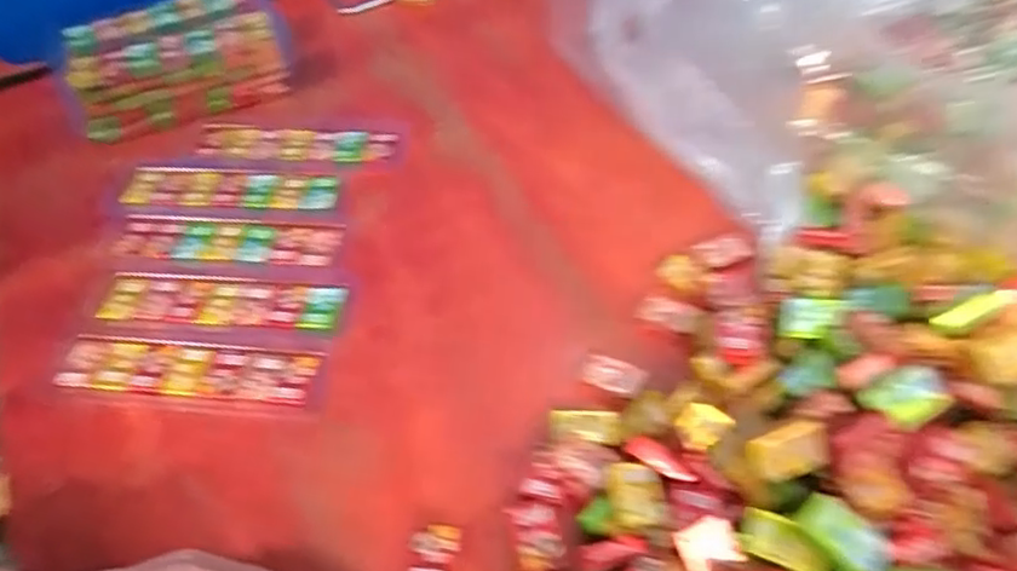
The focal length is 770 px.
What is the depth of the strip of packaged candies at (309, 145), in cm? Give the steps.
Edges: (202, 140), (397, 149)
True size ≈ 11.9 cm
Size in the image = √((397 - 202)² + (149 - 140)²) = 195 px
Depth = focal length · true size / size in the image = 770 · 11.9 / 195 = 47.0 cm
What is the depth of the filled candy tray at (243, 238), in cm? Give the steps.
Edges: (120, 235), (340, 247)
True size ≈ 11.9 cm
Size in the image = √((340 - 120)² + (247 - 235)²) = 220 px
Depth = focal length · true size / size in the image = 770 · 11.9 / 220 = 41.6 cm
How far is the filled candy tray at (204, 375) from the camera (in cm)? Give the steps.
Edges: (62, 360), (316, 381)
True size ≈ 12.0 cm
Size in the image = √((316 - 62)² + (381 - 360)²) = 255 px
Depth = focal length · true size / size in the image = 770 · 12.0 / 255 = 36.2 cm
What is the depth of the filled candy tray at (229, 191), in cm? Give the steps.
Edges: (126, 185), (340, 192)
True size ≈ 12.3 cm
Size in the image = √((340 - 126)² + (192 - 185)²) = 214 px
Depth = focal length · true size / size in the image = 770 · 12.3 / 214 = 44.3 cm
